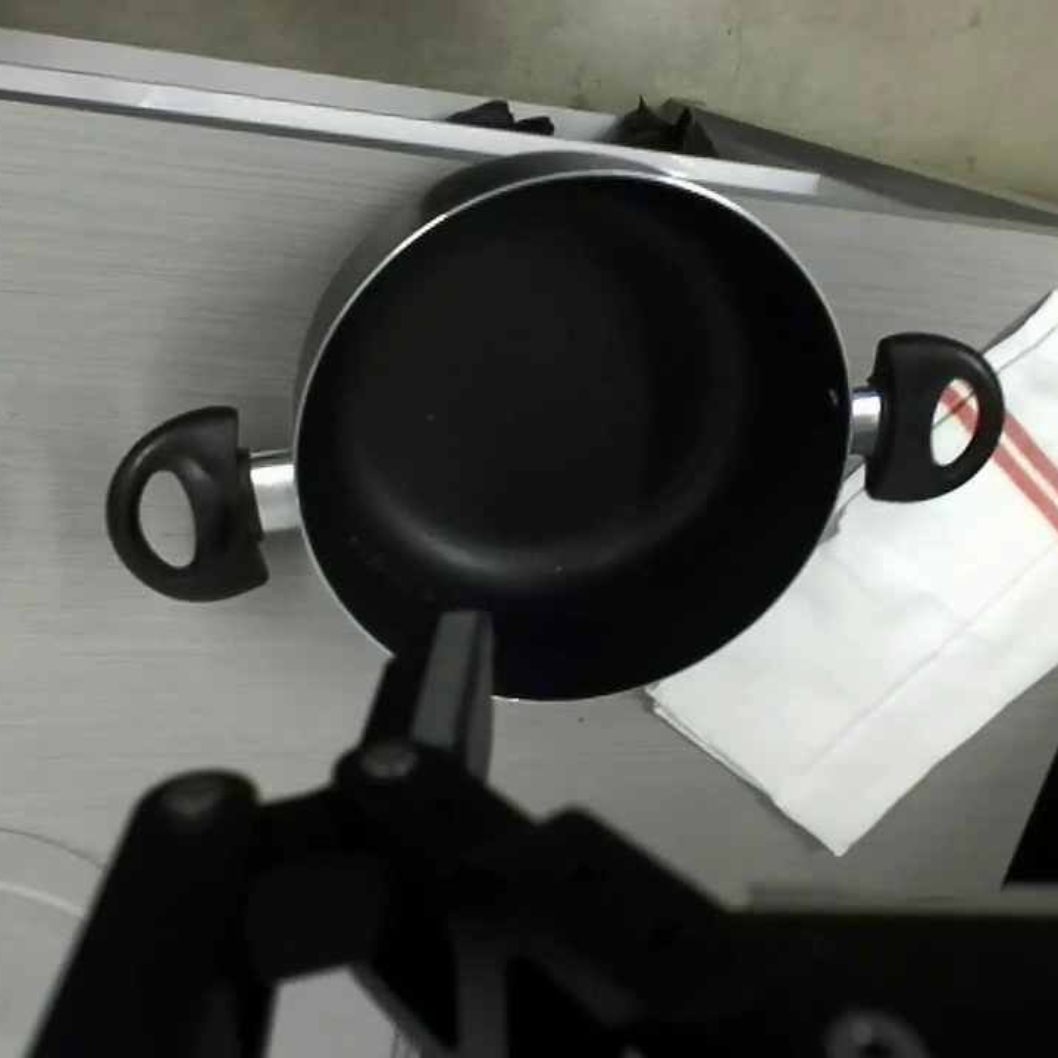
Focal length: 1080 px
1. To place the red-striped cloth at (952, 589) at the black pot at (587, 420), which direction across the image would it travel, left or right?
left
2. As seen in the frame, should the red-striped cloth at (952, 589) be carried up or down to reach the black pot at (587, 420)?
up
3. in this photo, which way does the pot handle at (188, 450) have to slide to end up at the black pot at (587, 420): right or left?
right
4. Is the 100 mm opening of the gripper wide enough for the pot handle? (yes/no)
Yes.
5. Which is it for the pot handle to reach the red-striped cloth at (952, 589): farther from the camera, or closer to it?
farther
